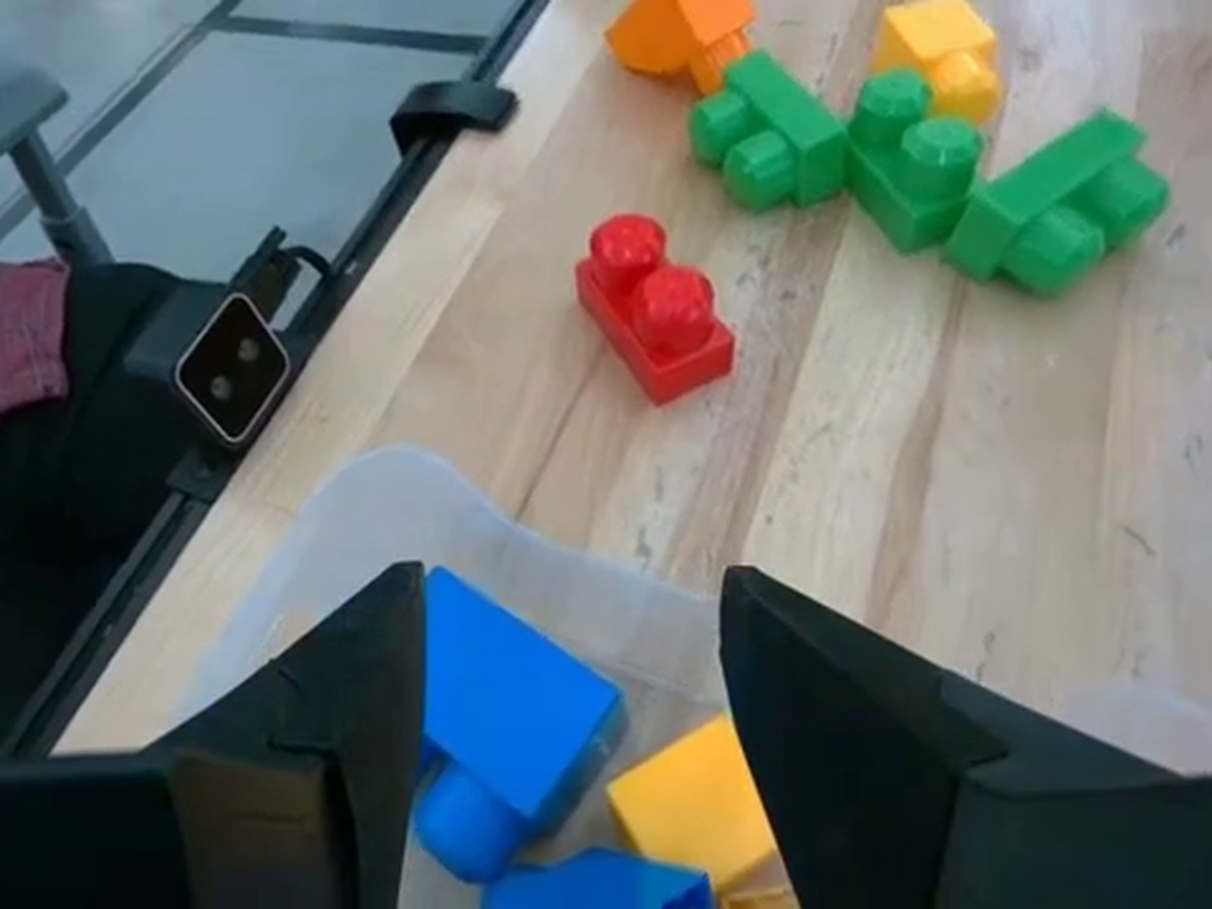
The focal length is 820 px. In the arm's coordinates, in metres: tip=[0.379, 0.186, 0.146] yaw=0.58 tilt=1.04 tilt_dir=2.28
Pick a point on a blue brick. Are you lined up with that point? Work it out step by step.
Blue brick: pixel (604, 874)
Where the gripper would land if it went straight down: (638, 805)
Gap right in the image ≈ -0.008 m
Gap up in the image ≈ -0.015 m
Image right, in the arm's axes = (cos(yaw), sin(yaw)) = (cos(0.58), sin(0.58)) = (0.836, 0.548)
Image up, in the arm's axes = (-sin(yaw), cos(yaw)) = (-0.548, 0.836)
Move = gap right · image right + gap up · image up = -0.008 · (0.836, 0.548) + (-0.015) · (-0.548, 0.836) = (0.002, -0.017) m
Goal = tip + move = (0.379, 0.186) + (0.002, -0.017) = (0.381, 0.169) m
Length of the move = √(0.002² + (-0.017)²) = 0.017 m
Lined up (within 0.02 m)? 0.017 < 0.02, so yes
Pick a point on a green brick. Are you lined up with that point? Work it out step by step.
Green brick: pixel (766, 130)
Where the gripper would land if it went straight down: (638, 805)
Gap right in the image ≈ 0.074 m
Gap up in the image ≈ 0.246 m
Image right, in the arm's axes = (cos(yaw), sin(yaw)) = (cos(0.58), sin(0.58)) = (0.836, 0.548)
Image up, in the arm's axes = (-sin(yaw), cos(yaw)) = (-0.548, 0.836)
Move = gap right · image right + gap up · image up = 0.074 · (0.836, 0.548) + 0.246 · (-0.548, 0.836) = (-0.073, 0.246) m
Goal = tip + move = (0.379, 0.186) + (-0.073, 0.246) = (0.306, 0.432) m
Length of the move = √((-0.073)² + 0.246²) = 0.257 m
Lined up (within 0.02 m)? 0.257 ≥ 0.02, so no
